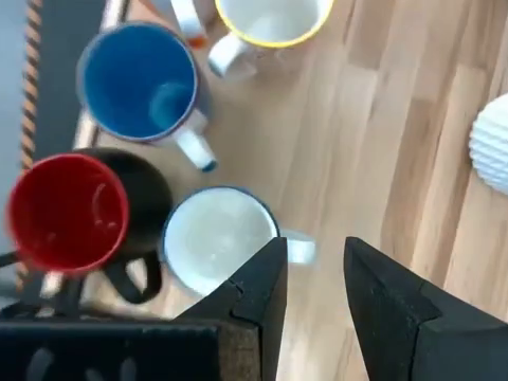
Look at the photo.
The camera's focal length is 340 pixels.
The gripper's vertical error to the blue mug at (x=140, y=80), expressed in its own frame, is 0.046 m up.
The sideways correction needed to align the end effector with the red mug at (x=68, y=213) is 0.193 m to the left.
Only counting the approach direction, the white mug at (x=221, y=238) is forward of the fingertip plane by 0.124 m.
The remaining forward travel before the fingers are even with the blue mug at (x=140, y=80) is 0.226 m.
The along-axis distance from the fingertips to the red mug at (x=68, y=213) works out to 0.161 m.
Seen from the wrist camera, the blue mug at (x=140, y=80) is offset from the fingertips by 0.145 m to the left.
